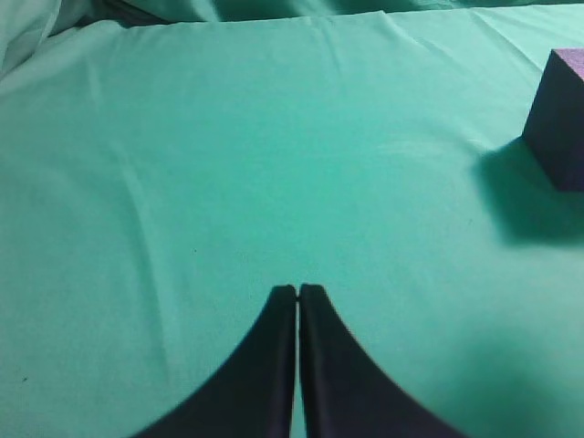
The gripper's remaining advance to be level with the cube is 23.2 cm.
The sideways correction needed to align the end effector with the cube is 19.1 cm to the right.
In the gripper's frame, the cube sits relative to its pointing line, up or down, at 1.1 cm up.
